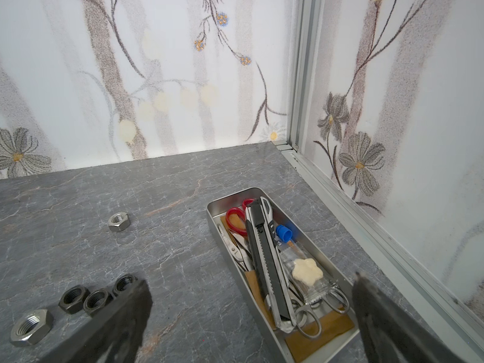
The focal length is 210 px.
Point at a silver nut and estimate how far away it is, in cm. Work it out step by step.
Location: (32, 327)
Endpoints: (22, 317), (39, 340)
Size in pixels = √((39 - 22)² + (340 - 317)²) = 29 px
True size ≈ 2.7 cm
Distance = focal length × true size / size in pixels = 210 × 2.7 / 29 = 19.6 cm
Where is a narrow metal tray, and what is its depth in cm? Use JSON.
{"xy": [220, 206], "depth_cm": 29.5}
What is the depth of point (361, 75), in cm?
33.8
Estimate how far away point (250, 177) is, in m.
0.385
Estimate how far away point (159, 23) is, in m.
0.384
